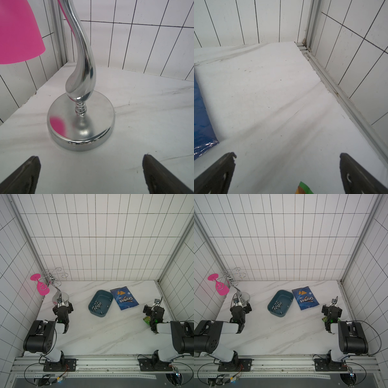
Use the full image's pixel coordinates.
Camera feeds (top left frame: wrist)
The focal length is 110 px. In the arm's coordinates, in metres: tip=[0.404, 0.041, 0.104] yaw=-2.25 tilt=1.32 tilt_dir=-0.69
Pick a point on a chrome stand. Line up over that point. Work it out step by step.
Chrome stand: pixel (80, 128)
Where the gripper would land: (84, 187)
Offset right in the picture ≈ -0.008 m
Offset up in the picture ≈ 0.081 m
Picture right, in the arm's axes = (cos(yaw), sin(yaw)) = (cos(-2.25), sin(-2.25)) = (-0.628, -0.778)
Picture up, in the arm's axes = (-sin(yaw), cos(yaw)) = (0.778, -0.628)
Move = offset right × picture right + offset up × picture up = -0.008 × (-0.628, -0.778) + 0.081 × (0.778, -0.628) = (0.068, -0.045) m
Target = tip + move = (0.404, 0.041) + (0.068, -0.045) = (0.472, -0.004) m
Length of the move = √(0.068² + (-0.045)²) = 0.082 m
Already lined up (within 0.02 m)? 0.082 ≥ 0.02, so no
